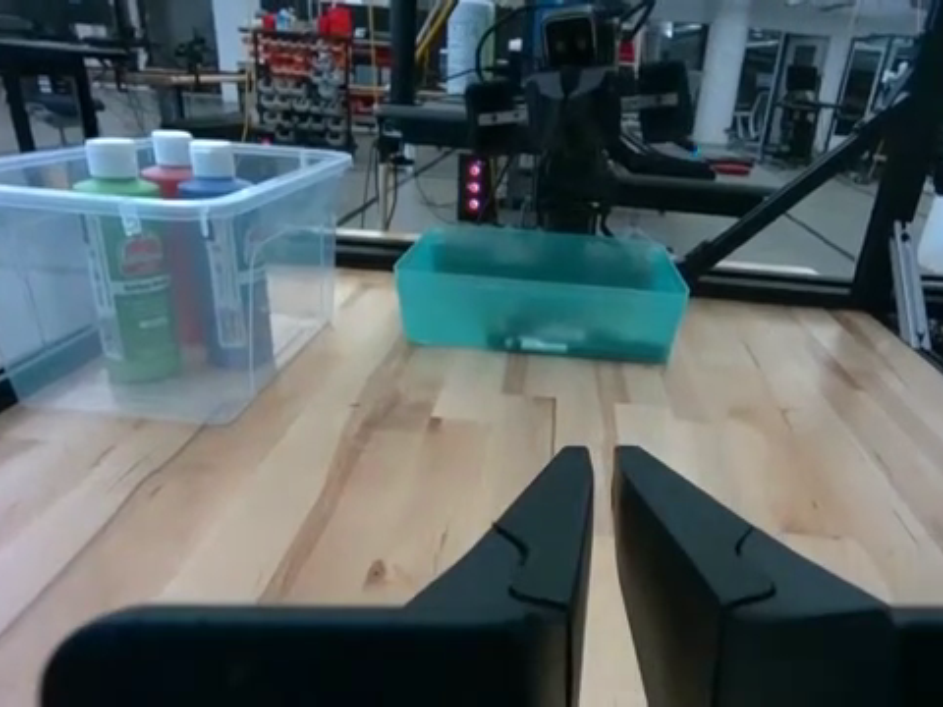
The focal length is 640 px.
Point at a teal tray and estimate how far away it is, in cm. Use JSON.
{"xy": [507, 291], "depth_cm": 54.3}
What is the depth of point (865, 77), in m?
3.72
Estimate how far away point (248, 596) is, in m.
0.29
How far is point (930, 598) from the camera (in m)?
0.32
